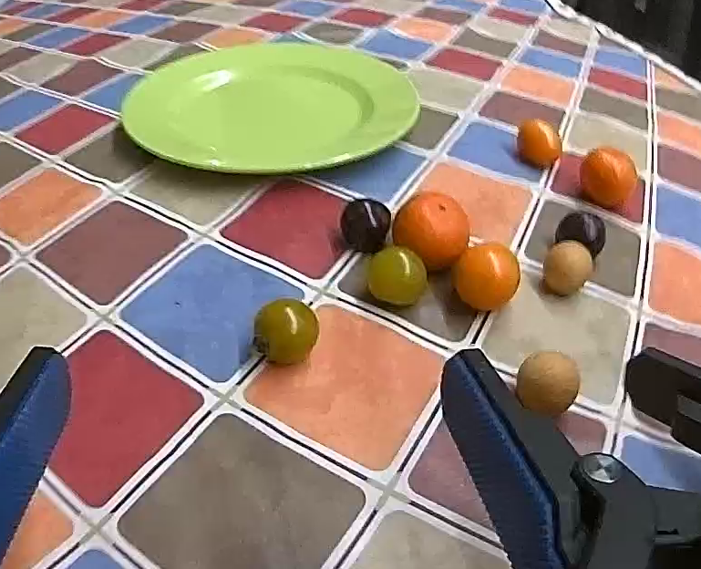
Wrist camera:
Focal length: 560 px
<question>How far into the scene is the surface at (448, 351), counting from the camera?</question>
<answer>251 millimetres.</answer>
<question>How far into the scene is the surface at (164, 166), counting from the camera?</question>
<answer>351 millimetres.</answer>
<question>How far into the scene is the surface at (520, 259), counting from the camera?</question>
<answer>299 millimetres.</answer>
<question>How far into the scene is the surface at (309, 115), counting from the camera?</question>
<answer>403 millimetres.</answer>
